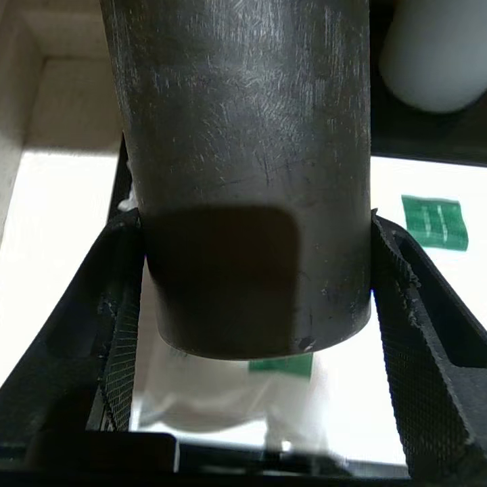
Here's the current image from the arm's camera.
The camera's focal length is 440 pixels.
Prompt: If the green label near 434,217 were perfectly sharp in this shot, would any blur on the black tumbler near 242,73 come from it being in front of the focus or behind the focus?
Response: in front of the focus

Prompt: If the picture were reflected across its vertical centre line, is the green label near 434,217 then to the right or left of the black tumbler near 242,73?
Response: left

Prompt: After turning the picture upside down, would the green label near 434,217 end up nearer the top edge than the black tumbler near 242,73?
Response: yes

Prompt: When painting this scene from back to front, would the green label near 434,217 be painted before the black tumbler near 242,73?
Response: yes

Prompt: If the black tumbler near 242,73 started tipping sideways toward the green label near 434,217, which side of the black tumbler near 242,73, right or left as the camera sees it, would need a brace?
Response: right

